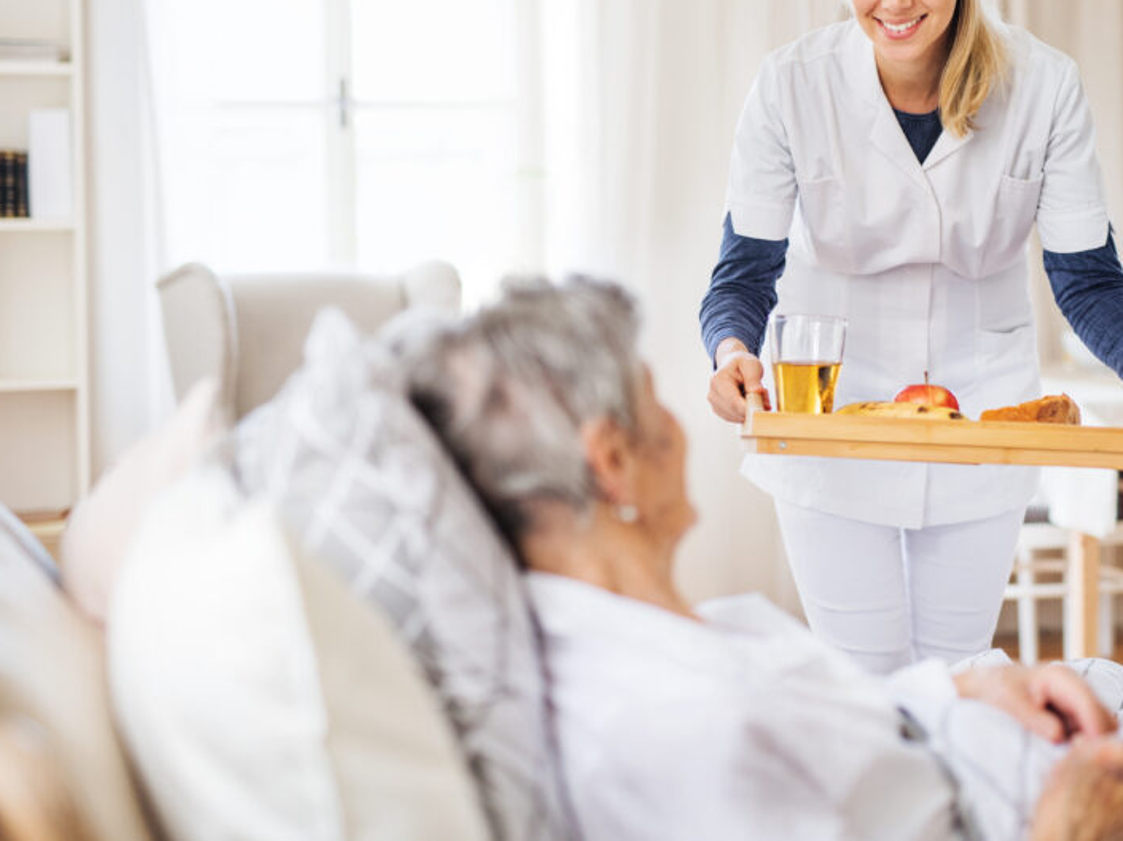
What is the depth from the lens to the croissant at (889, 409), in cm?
168.7
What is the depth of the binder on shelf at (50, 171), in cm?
359.8
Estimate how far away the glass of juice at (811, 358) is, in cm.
173.5
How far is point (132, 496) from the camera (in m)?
1.17
